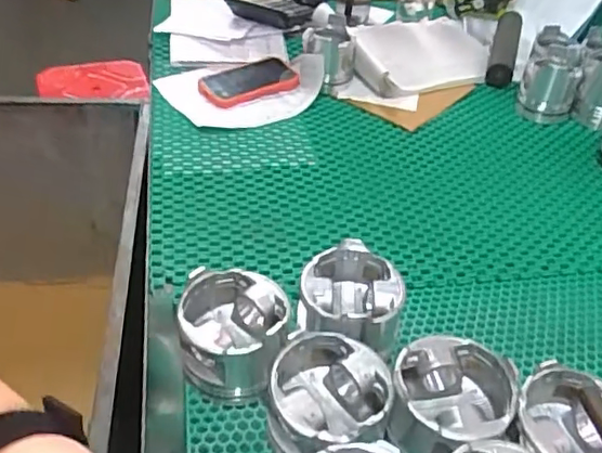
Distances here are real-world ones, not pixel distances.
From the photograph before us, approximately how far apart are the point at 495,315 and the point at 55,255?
114.0 cm

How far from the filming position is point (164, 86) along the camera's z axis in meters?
1.035

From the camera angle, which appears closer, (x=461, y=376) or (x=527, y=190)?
(x=461, y=376)

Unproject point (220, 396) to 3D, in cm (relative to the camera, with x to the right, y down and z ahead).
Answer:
(-7.5, 15.8, 58.0)

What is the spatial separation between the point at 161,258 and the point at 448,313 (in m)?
0.336

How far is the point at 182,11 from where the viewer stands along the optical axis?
119.7 centimetres

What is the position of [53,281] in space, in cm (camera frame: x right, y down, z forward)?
(-60.2, 13.3, 151.8)

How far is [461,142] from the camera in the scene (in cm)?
92.7

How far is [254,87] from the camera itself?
1016 mm

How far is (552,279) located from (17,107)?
1.050 m

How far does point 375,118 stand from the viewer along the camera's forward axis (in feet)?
3.214

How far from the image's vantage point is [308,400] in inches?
19.85

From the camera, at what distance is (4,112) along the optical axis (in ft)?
4.099

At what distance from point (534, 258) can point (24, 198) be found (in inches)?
44.86

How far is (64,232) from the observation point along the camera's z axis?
1461 millimetres

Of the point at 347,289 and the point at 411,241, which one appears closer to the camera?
the point at 347,289

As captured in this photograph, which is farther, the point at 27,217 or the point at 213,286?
the point at 27,217

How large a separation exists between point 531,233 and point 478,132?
0.236 metres

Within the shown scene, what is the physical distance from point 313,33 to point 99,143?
54.1cm

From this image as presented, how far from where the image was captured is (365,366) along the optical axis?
1.730 ft

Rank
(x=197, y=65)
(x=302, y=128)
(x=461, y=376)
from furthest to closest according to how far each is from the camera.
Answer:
(x=197, y=65), (x=302, y=128), (x=461, y=376)

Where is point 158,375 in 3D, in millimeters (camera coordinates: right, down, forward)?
(-139, 145, 607)

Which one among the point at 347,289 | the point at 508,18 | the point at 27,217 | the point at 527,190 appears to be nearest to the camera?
the point at 347,289
